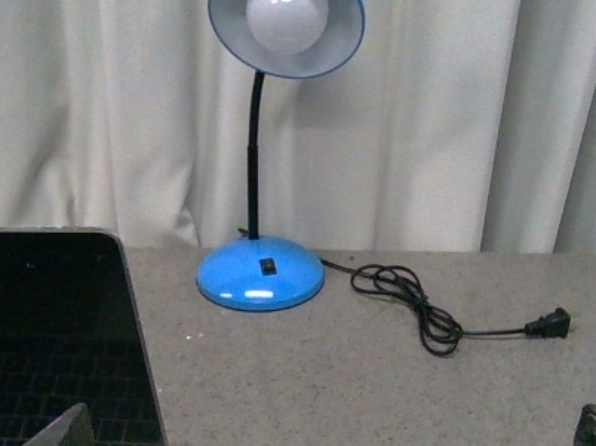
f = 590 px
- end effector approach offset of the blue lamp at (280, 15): 0.378 meters
